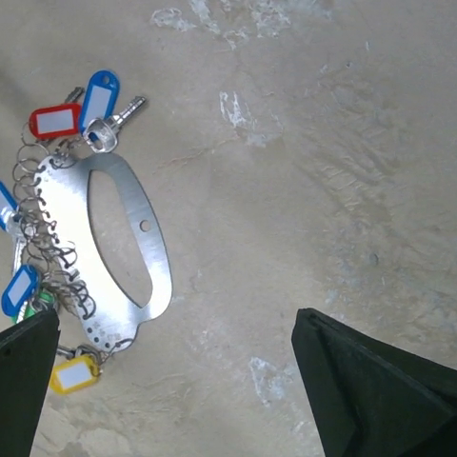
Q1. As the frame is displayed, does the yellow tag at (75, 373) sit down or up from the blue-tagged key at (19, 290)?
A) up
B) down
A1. B

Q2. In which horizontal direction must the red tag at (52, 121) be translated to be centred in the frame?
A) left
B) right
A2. B

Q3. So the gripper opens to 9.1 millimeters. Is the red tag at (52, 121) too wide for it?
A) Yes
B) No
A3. A

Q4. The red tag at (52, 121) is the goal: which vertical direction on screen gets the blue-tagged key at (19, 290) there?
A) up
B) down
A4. A

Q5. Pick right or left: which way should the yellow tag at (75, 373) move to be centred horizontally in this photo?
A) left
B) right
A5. B

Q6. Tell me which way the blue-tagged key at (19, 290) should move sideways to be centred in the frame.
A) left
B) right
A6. B

